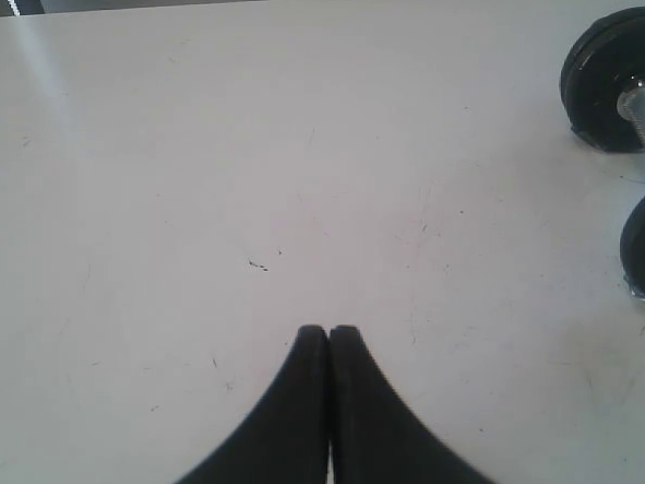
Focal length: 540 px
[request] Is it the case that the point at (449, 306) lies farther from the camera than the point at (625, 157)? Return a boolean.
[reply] False
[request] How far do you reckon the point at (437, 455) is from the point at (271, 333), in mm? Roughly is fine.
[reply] Around 210 millimetres
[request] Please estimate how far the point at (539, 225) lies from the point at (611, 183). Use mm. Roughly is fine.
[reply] Around 73 millimetres
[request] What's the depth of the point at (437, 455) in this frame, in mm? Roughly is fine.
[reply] Around 72 millimetres
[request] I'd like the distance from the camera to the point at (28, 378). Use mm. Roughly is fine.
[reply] Around 264 millimetres
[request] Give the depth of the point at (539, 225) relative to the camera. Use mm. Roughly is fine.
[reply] Around 331 millimetres
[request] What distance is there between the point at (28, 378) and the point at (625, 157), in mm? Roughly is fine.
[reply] Around 395 millimetres
